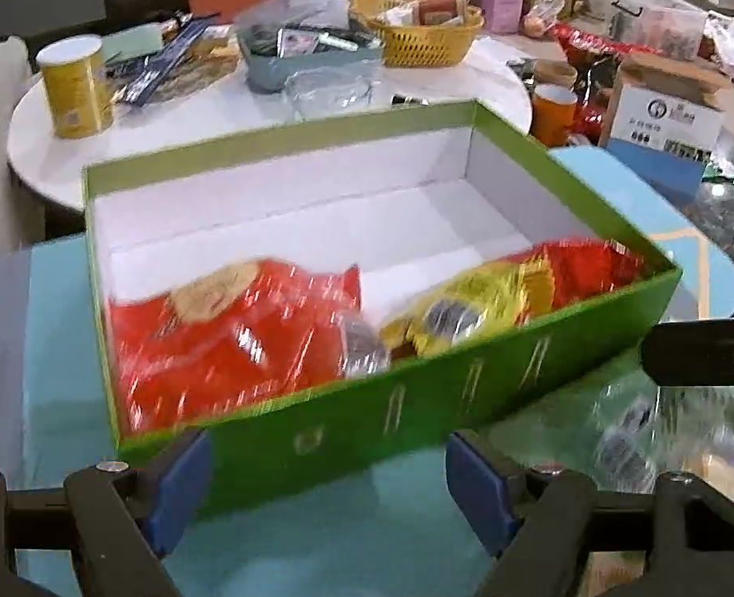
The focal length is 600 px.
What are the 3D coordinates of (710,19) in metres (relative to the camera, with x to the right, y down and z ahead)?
(1.710, -1.352, 2.354)

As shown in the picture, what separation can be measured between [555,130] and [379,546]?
27.63 inches

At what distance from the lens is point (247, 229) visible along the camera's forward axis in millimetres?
382

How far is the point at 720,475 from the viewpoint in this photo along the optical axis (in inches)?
8.19

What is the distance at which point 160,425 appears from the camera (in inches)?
8.60

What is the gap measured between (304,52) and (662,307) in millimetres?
603

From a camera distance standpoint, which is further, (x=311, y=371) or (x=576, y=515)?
(x=311, y=371)

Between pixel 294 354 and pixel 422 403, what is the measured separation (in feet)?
0.184

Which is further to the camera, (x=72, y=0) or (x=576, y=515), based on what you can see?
(x=72, y=0)

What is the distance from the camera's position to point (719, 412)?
24.2 cm

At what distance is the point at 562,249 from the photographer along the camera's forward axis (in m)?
0.275

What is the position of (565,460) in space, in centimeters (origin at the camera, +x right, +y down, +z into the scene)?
(8.7, 7.0, 24.4)

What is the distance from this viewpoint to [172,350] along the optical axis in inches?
10.10

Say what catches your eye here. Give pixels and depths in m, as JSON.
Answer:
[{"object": "round white table", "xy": [197, 101], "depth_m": 0.749}, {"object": "green box", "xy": [381, 276], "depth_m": 0.359}, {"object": "red bag", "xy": [237, 336], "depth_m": 0.251}, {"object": "yellow tin", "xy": [77, 85], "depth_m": 0.627}, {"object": "basket", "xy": [421, 33], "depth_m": 0.794}]

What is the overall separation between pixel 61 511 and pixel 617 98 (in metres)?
0.713

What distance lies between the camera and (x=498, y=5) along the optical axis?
2144 mm

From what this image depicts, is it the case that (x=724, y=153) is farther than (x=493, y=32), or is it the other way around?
(x=493, y=32)

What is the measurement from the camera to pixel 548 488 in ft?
0.309
